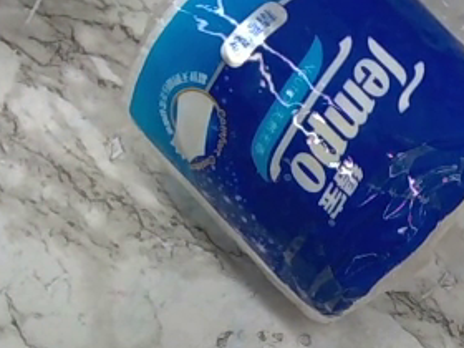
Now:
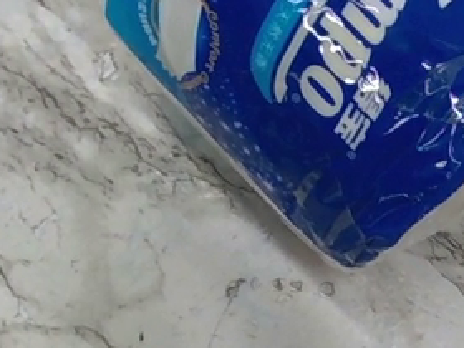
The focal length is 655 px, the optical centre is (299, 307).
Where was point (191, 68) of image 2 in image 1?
[201, 153]
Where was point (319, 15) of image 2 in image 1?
[306, 115]
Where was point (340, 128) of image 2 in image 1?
[323, 201]
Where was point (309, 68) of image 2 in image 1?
[298, 155]
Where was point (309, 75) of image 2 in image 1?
[298, 160]
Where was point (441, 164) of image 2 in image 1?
[402, 230]
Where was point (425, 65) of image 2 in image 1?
[389, 154]
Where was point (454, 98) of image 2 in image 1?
[412, 179]
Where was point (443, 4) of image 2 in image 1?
[402, 109]
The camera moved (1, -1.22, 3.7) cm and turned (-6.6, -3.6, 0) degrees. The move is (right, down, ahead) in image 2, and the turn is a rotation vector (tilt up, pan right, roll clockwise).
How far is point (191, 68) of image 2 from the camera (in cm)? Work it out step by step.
Match in image 1: (201, 153)
Lens distortion: small
Corrected for the turn = (201, 153) rotated by (6.6, 3.6, 0) degrees = (240, 72)
Parallax in x = 240 − 191 = 49 px
Pixels from centre = 240 − 299 = -59 px
Depth = (focal length × move right − pixels from centre × move ahead) / parallax = (655 × 1 − (-59) × 3.7) / 49 = (655 − (-218.3)) / 49 = 873.3 / 49 = 17.8 cm
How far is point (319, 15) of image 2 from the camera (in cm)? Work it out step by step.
Match in image 1: (306, 115)
Lens distortion: small
Corrected for the turn = (306, 115) rotated by (6.6, 3.6, 0) degrees = (348, 29)
Parallax in x = 348 − 319 = 29 px
Pixels from centre = 348 − 299 = 49 px
Depth = (focal length × move right − pixels from centre × move ahead) / parallax = (655 × 1 − 49 × 3.7) / 29 = (655 − 181.3) / 29 = 473.7 / 29 = 16.3 cm
